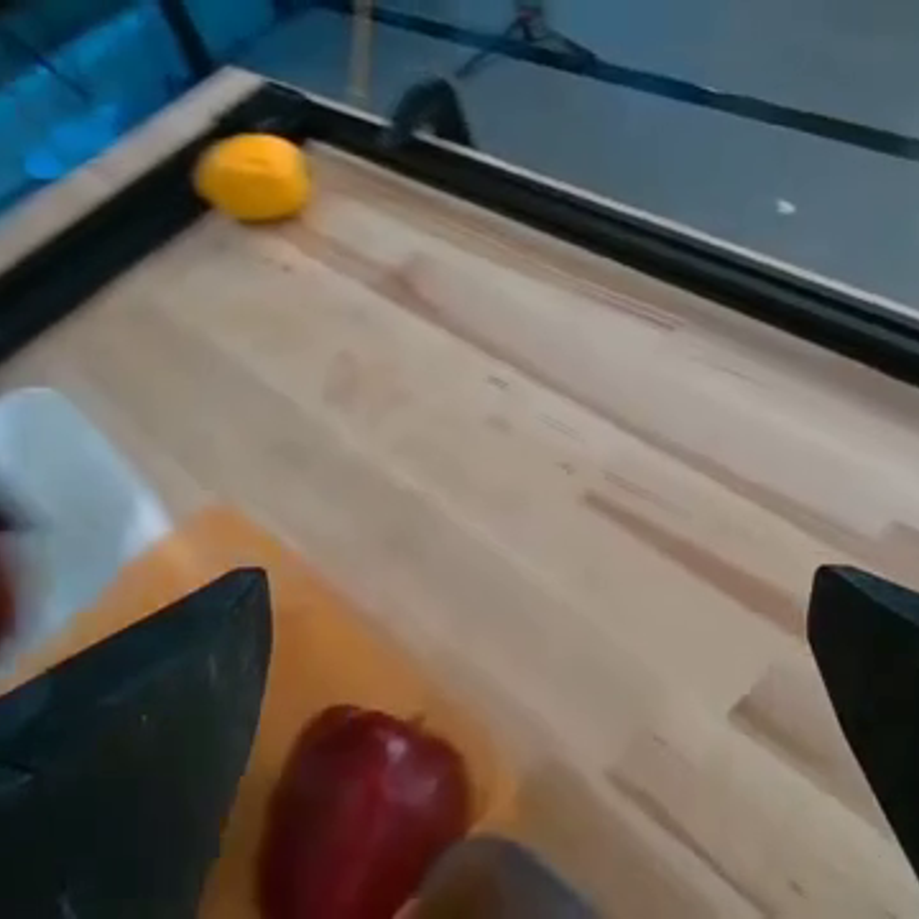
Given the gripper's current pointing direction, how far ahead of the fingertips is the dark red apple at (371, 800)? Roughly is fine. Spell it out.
one hundred twelve millimetres

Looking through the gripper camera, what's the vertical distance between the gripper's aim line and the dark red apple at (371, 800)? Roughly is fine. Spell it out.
down by one hundred thirty-six millimetres

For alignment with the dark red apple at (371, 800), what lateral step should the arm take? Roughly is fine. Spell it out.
left by forty-seven millimetres

